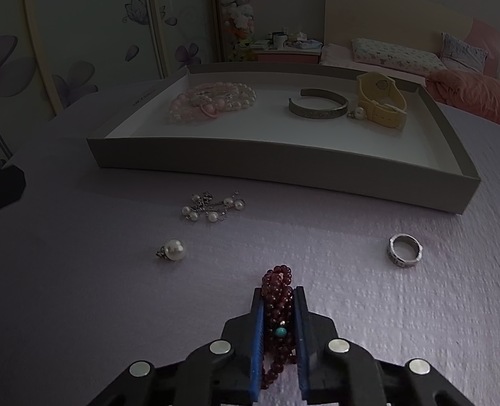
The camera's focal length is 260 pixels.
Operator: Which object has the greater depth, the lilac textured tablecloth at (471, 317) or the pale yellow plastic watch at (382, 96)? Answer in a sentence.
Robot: Between the pale yellow plastic watch at (382, 96) and the lilac textured tablecloth at (471, 317), the one that lies farther from the camera is the pale yellow plastic watch.
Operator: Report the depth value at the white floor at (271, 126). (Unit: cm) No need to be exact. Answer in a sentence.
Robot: The distance from the camera to the white floor at (271, 126) comes out to 24 centimetres.
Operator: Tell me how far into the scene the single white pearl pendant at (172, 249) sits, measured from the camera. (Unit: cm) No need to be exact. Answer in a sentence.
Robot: Measured from the camera, the single white pearl pendant at (172, 249) is 14 centimetres away.
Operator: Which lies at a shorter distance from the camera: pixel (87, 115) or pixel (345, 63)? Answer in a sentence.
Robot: Of pixel (87, 115) and pixel (345, 63), the shallower in depth is pixel (87, 115).
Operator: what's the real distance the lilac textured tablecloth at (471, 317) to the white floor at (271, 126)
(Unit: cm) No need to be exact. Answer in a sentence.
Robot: A string stretched from the lilac textured tablecloth at (471, 317) to the white floor at (271, 126) would measure 22 centimetres.
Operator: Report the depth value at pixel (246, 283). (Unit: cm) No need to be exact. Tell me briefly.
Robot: Pixel (246, 283) sits 13 centimetres from the camera.
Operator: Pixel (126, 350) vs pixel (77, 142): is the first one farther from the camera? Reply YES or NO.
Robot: NO
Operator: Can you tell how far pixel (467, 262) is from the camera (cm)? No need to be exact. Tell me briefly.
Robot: The distance between the lens and pixel (467, 262) is 12 centimetres.
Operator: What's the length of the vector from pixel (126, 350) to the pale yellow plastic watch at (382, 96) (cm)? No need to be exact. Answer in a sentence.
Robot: The Euclidean distance from pixel (126, 350) to the pale yellow plastic watch at (382, 96) measures 34 centimetres.
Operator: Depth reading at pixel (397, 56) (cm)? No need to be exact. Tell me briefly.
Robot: The camera sees pixel (397, 56) at a depth of 130 centimetres.
